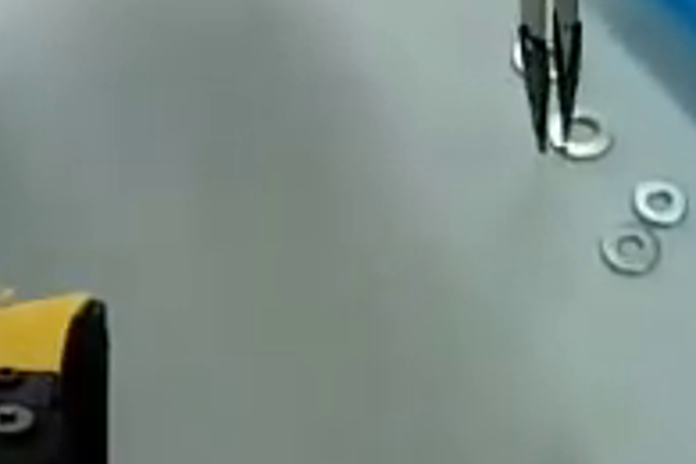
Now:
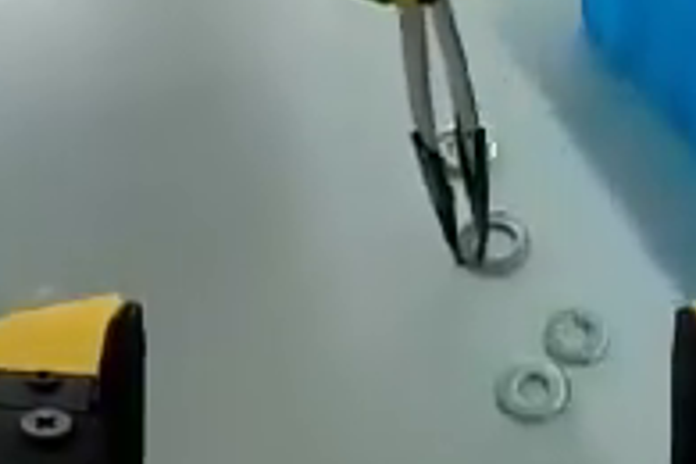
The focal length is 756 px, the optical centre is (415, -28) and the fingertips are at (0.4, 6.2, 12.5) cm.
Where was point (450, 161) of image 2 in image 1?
[550, 51]
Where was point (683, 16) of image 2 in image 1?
out of view
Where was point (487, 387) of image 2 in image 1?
[583, 248]
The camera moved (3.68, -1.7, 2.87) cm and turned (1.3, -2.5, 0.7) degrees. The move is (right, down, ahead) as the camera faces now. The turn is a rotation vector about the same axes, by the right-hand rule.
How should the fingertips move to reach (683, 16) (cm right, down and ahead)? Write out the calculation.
In image 1: out of view, so can't triangulate
Depth by eye ≈ 18.8 cm
Right of the camera ≈ 7.0 cm
Down from the camera ≈ 1.1 cm
From the fingertips = (right, down, depth) - fingertips = (7.0, 1.1, 18.8) - (0.4, 6.2, 12.5) = (6.6, -5.1, 6.3) cm
Between the fingers? no
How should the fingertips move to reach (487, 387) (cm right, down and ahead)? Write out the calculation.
In image 1: (583, 248)
Lens distortion: large, but it has little effect on this depth
Corrected for the turn = (583, 248) rotated by (-1.3, 2.5, -0.7) degrees = (623, 268)
Shift in x = 623 - 487 = 136 px
Pixels from centre = 623 - 415 = 208 px
Depth = (focal length · move right - pixels from centre · move ahead) / shift = (756 · 3.68 - 208 · 2.87) / 136 = (2782.08 - 596.96) / 136 = 2185.12 / 136 = 16.1 cm
Right of the camera ≈ 1.7 cm
Down from the camera ≈ 10.0 cm
From the fingertips = (right, down, depth) - fingertips = (1.7, 10.0, 16.1) - (0.4, 6.2, 12.5) = (1.3, 3.8, 3.6) cm
Between the fingers? no
